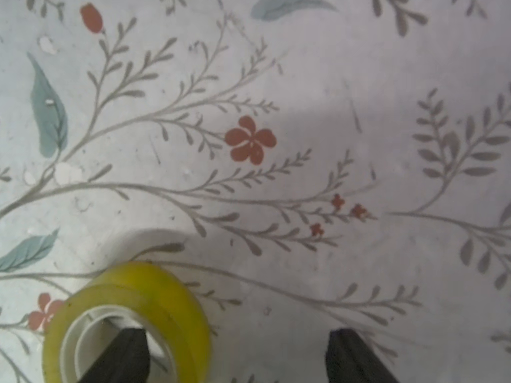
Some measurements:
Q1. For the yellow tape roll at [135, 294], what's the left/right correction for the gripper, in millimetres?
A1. left: 29 millimetres

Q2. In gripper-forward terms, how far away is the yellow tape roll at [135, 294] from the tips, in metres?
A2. 0.006 metres

